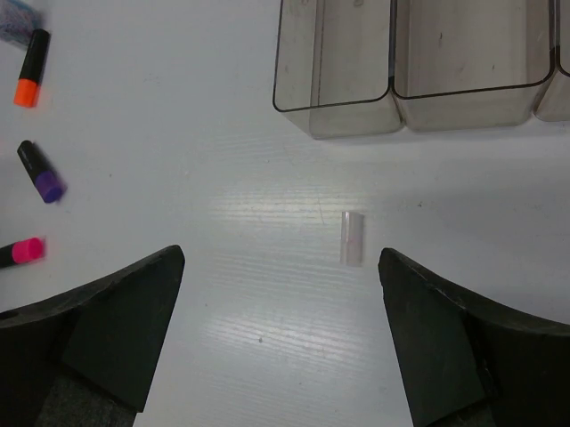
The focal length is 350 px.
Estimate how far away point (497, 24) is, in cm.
23.7
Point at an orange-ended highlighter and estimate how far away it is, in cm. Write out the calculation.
Position in the image: (32, 68)
Edges: (23, 106), (42, 30)
Size in pixels = √((42 - 23)² + (106 - 30)²) = 78 px
Actual size ≈ 10.4 cm
Distance from the camera = focal length · actual size / size in pixels = 350 · 10.4 / 78 = 46.7 cm
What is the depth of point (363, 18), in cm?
28.0
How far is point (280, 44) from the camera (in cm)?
22.9
